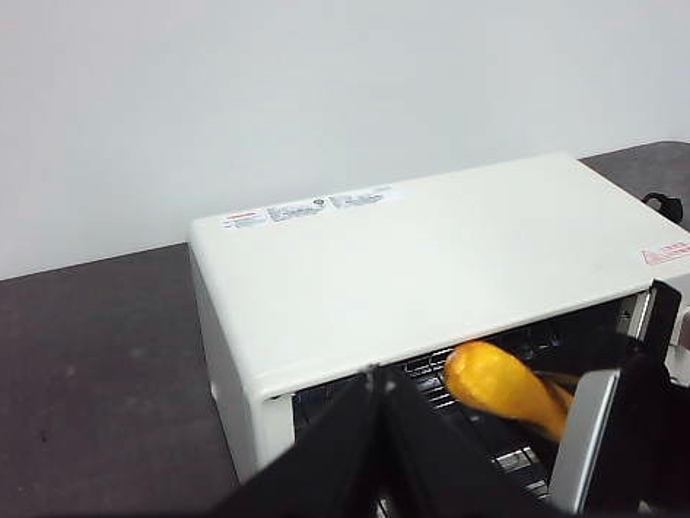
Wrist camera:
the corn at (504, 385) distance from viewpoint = 34.8 cm.
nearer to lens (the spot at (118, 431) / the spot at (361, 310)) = The spot at (361, 310).
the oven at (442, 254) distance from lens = 47.8 cm.
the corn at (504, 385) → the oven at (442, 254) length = 14.8 cm.
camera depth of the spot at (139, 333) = 73.4 cm.
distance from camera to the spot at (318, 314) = 42.3 cm.
